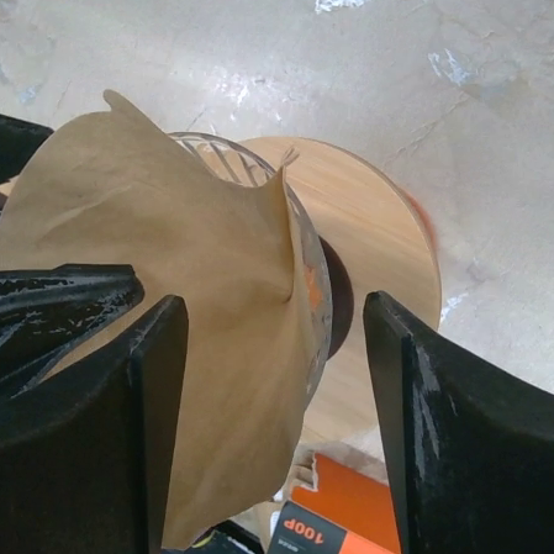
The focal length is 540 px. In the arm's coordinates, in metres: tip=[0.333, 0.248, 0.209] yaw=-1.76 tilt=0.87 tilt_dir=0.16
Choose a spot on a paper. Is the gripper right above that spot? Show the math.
Paper: pixel (119, 201)
Where the gripper would land: (324, 346)
Offset right in the picture ≈ -0.032 m
Offset up in the picture ≈ 0.047 m
Picture right, in the arm's axes = (cos(yaw), sin(yaw)) = (cos(-1.76), sin(-1.76)) = (-0.188, -0.982)
Picture up, in the arm's axes = (-sin(yaw), cos(yaw)) = (0.982, -0.188)
Move = offset right × picture right + offset up × picture up = -0.032 × (-0.188, -0.982) + 0.047 × (0.982, -0.188) = (0.052, 0.023) m
New position = tip + move = (0.333, 0.248) + (0.052, 0.023) = (0.385, 0.271) m
Distance to move = √(0.052² + 0.023²) = 0.057 m
Lined up (within 0.02 m)? 0.057 ≥ 0.02, so no
